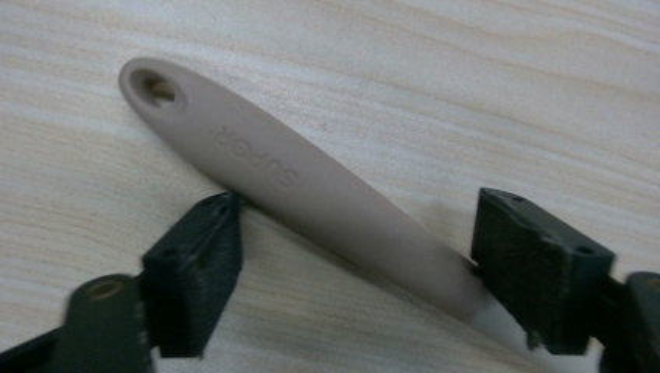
### depth of the skimmer handle @ (312, 202)
Reply in plain English.
Looks like 0.094m.

### If you measured from the camera, would pixel (447, 302) or pixel (449, 123) be closer? Reply in plain English.
I'd say pixel (447, 302).

### What distance is pixel (601, 195) from the camera at? Reply in plain English.
Somewhere near 0.124m.

### Pixel (77, 135) is how far from the camera? Reply in plain English.
Estimated at 0.101m.

### Camera distance of pixel (245, 69)? Reply in plain English.
Approximately 0.108m.

